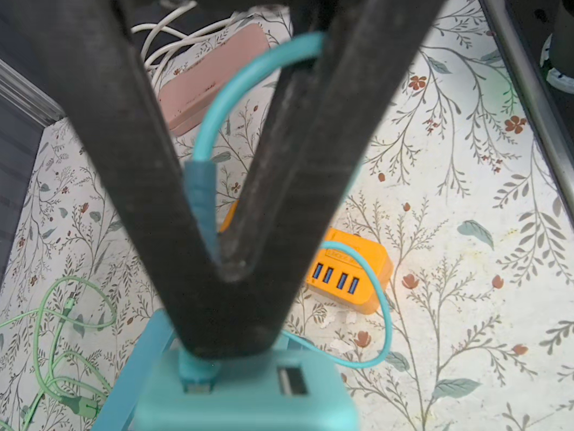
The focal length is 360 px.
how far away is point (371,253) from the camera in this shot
29.1 cm
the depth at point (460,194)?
31.7 cm
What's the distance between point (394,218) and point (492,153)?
8.8 cm
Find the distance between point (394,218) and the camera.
32.9 cm
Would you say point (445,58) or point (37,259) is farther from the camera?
Point (37,259)
